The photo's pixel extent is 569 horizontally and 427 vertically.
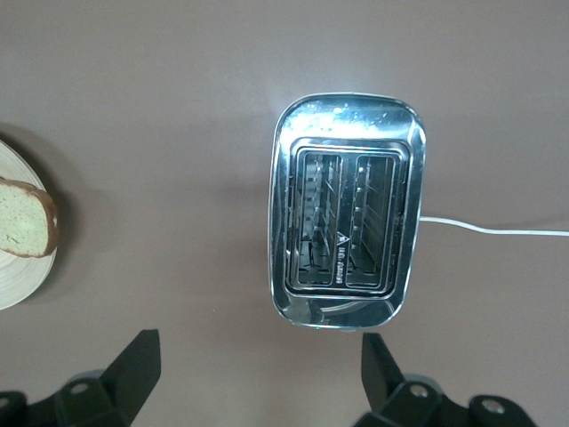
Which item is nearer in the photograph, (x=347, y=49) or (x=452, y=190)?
(x=347, y=49)

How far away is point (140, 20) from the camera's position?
1.586ft

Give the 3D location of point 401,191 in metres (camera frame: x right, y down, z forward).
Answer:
(0.116, -0.023, 0.348)

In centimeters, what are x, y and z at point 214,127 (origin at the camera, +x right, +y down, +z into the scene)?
(-10.8, -13.0, 51.4)

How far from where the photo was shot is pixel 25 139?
1.723 ft

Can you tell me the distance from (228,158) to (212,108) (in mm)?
76

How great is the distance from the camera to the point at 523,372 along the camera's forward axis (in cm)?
59.2

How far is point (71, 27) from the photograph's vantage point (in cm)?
48.8

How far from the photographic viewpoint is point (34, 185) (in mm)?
506

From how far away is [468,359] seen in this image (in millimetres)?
589

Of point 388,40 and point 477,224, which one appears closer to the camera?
point 388,40

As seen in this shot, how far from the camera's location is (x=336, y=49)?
48.7 centimetres

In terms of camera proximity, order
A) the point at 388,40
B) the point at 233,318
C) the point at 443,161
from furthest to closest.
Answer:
the point at 233,318 → the point at 443,161 → the point at 388,40

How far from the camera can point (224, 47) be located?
48.9 cm

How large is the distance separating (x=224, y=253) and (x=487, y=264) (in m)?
0.425

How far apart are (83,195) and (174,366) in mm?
331

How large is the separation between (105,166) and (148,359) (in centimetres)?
47.1

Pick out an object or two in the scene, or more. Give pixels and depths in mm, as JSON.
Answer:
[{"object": "toaster", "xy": [347, 209], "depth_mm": 352}]
